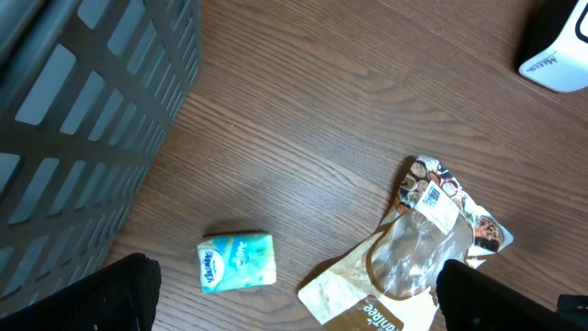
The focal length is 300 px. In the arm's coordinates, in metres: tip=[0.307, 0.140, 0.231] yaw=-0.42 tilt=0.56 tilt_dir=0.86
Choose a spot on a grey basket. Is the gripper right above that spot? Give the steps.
Grey basket: at (101, 55)
Going straight down, the gripper lands at: (255, 214)
Gap right in the image ≈ -0.075 m
Gap up in the image ≈ 0.080 m
Image right, in the arm's axes = (cos(yaw), sin(yaw)) = (cos(-0.42), sin(-0.42)) = (0.913, -0.408)
Image up, in the arm's axes = (-sin(yaw), cos(yaw)) = (0.408, 0.913)
Move = gap right × image right + gap up × image up = -0.075 × (0.913, -0.408) + 0.080 × (0.408, 0.913) = (-0.036, 0.104) m
Goal = tip + move = (0.307, 0.140) + (-0.036, 0.104) = (0.271, 0.244) m
Length of the move = √((-0.036)² + 0.104²) = 0.110 m
Lined up (within 0.02 m)? 0.110 ≥ 0.02, so no
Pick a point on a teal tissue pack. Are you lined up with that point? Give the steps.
Teal tissue pack: at (237, 262)
Going straight down, the gripper lands at: (255, 214)
Gap right in the image ≈ -0.019 m
Gap up in the image ≈ -0.047 m
Image right, in the arm's axes = (cos(yaw), sin(yaw)) = (cos(-0.42), sin(-0.42)) = (0.913, -0.408)
Image up, in the arm's axes = (-sin(yaw), cos(yaw)) = (0.408, 0.913)
Move = gap right × image right + gap up × image up = -0.019 × (0.913, -0.408) + (-0.047) × (0.408, 0.913) = (-0.037, -0.035) m
Goal = tip + move = (0.307, 0.140) + (-0.037, -0.035) = (0.270, 0.105) m
Length of the move = √((-0.037)² + (-0.035)²) = 0.051 m
Lined up (within 0.02 m)? 0.051 ≥ 0.02, so no
